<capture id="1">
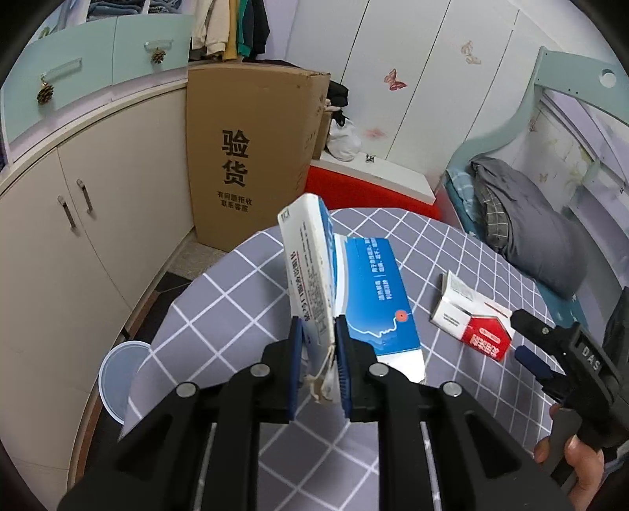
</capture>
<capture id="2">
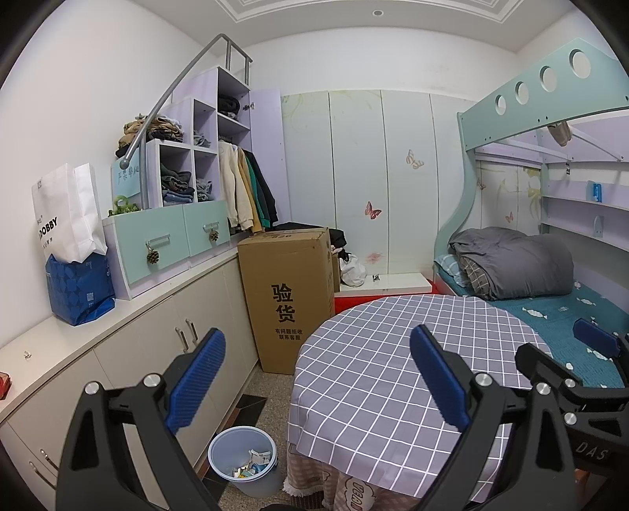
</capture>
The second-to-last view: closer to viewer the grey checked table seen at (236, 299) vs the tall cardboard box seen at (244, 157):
The grey checked table
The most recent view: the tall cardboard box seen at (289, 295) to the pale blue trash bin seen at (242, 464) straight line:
88 cm
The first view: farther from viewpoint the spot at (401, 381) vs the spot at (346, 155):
The spot at (346, 155)
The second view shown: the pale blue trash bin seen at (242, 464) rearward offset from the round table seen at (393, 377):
34 cm
